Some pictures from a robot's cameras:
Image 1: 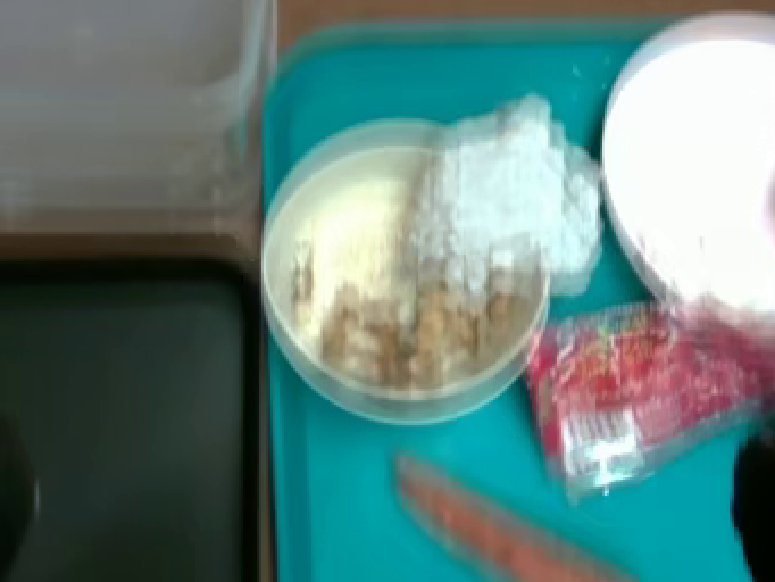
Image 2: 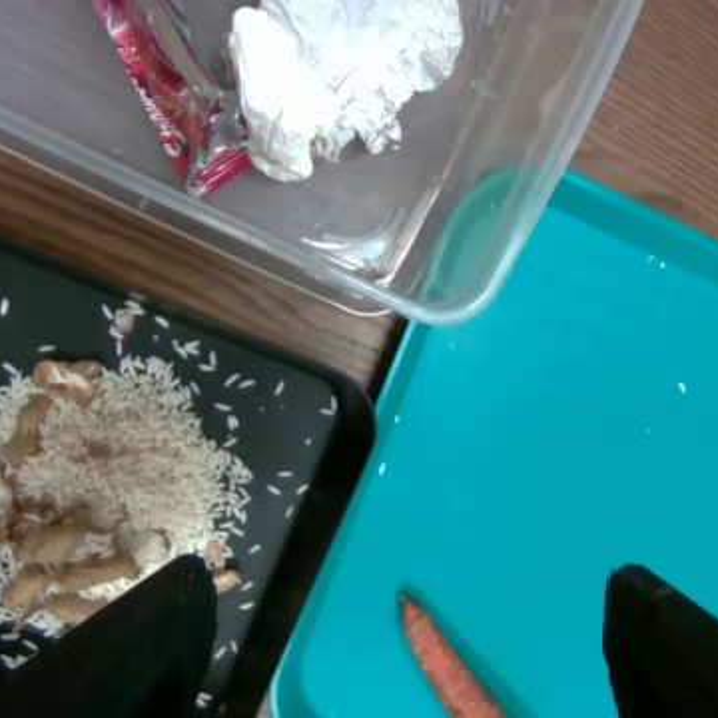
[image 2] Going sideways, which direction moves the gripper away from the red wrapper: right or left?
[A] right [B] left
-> A
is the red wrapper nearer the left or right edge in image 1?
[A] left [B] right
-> B
